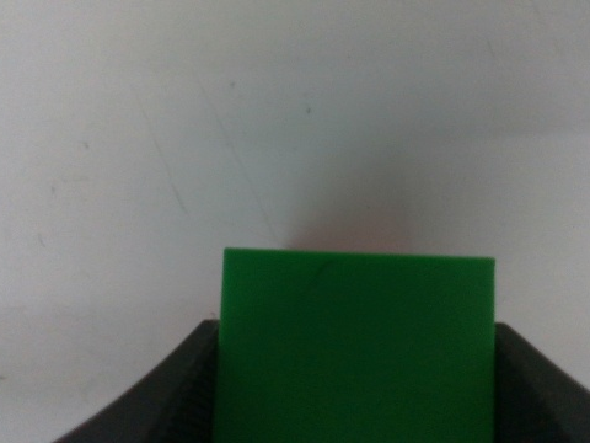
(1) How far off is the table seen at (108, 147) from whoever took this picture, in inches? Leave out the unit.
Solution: 8.1
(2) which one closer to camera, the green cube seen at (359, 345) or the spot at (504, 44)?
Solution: green cube seen at (359, 345)
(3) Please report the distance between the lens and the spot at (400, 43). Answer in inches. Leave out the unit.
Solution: 8.4
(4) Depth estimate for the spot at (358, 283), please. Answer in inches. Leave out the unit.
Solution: 4.0
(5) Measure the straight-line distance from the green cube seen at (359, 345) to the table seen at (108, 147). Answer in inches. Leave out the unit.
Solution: 5.6
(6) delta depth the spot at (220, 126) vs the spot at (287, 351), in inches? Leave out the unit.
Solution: 4.2
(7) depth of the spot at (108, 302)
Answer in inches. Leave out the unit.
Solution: 7.7
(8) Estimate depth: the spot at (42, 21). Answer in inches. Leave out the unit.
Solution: 8.4
